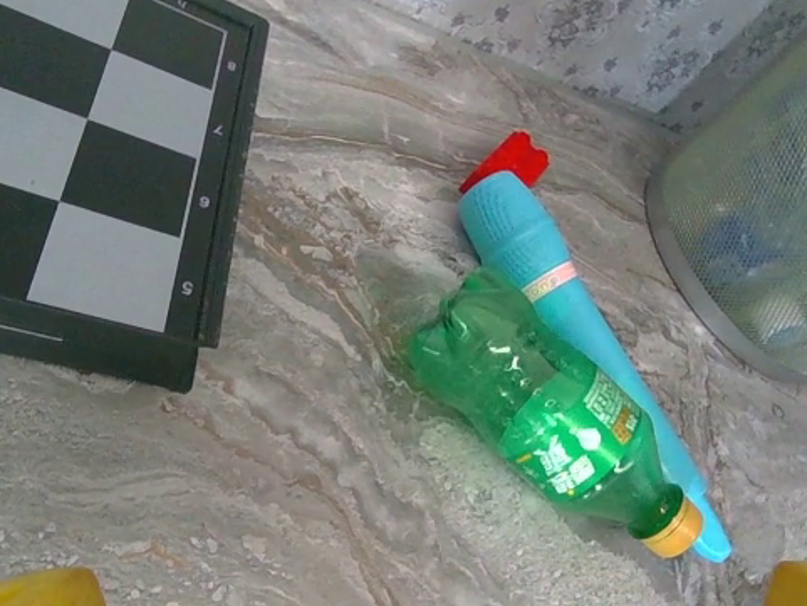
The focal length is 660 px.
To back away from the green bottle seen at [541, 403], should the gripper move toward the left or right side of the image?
left

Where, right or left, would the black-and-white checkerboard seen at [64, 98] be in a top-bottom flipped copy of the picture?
left

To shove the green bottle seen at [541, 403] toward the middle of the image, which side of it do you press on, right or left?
right

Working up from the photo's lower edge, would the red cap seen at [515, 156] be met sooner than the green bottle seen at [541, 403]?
no

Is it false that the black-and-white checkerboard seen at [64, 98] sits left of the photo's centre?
no

